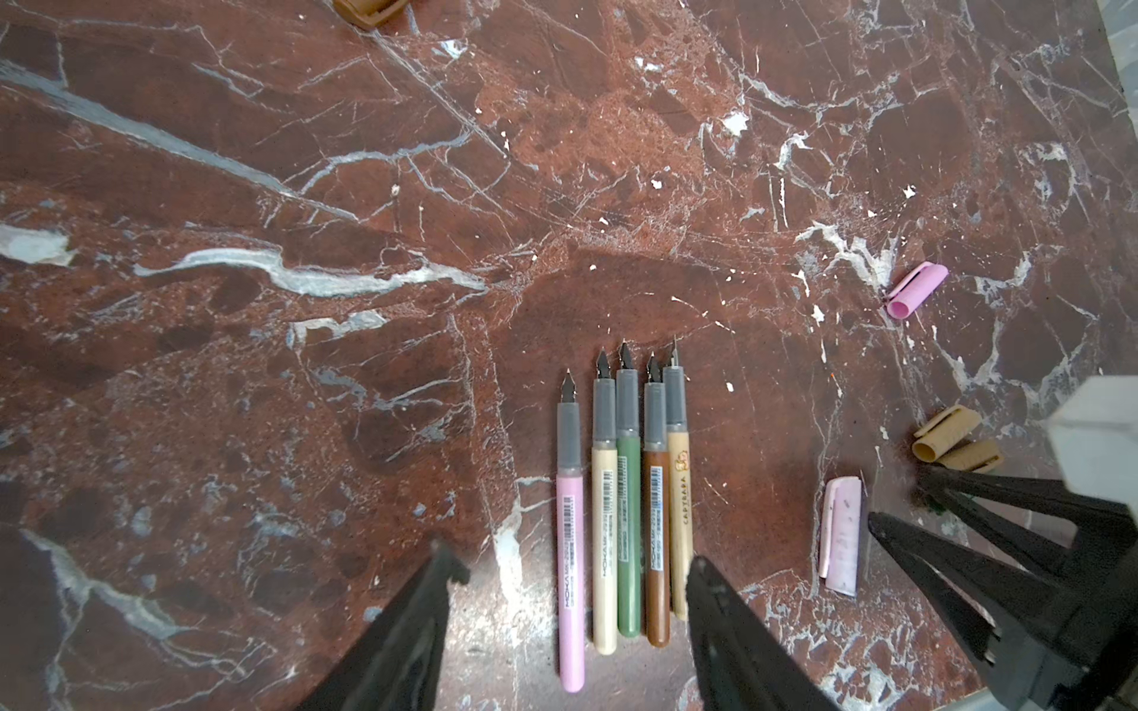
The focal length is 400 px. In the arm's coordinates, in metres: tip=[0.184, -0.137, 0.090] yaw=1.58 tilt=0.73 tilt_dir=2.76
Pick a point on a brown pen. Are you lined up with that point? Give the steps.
Brown pen: pixel (658, 601)
Spot straight below the gripper: (500, 519)
Offset right in the picture ≈ 0.071 m
Offset up in the picture ≈ -0.035 m
Picture right, in the arm's axes = (cos(yaw), sin(yaw)) = (cos(1.58), sin(1.58)) = (-0.009, 1.000)
Picture up, in the arm's axes = (-sin(yaw), cos(yaw)) = (-1.000, -0.009)
Move = offset right × picture right + offset up × picture up = 0.071 × (-0.009, 1.000) + (-0.035) × (-1.000, -0.009) = (0.034, 0.071) m
New position = tip + move = (0.184, -0.137) + (0.034, 0.071) = (0.218, -0.066) m
Distance to move = √(0.034² + 0.071²) = 0.079 m
Lined up (within 0.02 m)? 0.079 ≥ 0.02, so no
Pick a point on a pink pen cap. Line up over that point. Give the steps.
Pink pen cap: pixel (922, 279)
Spot straight below the gripper: (500, 519)
Offset right in the picture ≈ 0.281 m
Offset up in the picture ≈ 0.130 m
Picture right, in the arm's axes = (cos(yaw), sin(yaw)) = (cos(1.58), sin(1.58)) = (-0.009, 1.000)
Picture up, in the arm's axes = (-sin(yaw), cos(yaw)) = (-1.000, -0.009)
Move = offset right × picture right + offset up × picture up = 0.281 × (-0.009, 1.000) + 0.130 × (-1.000, -0.009) = (-0.133, 0.280) m
New position = tip + move = (0.184, -0.137) + (-0.133, 0.280) = (0.051, 0.143) m
Distance to move = √((-0.133)² + 0.280²) = 0.310 m
Lined up before moving (within 0.02 m)? 0.310 ≥ 0.02, so no
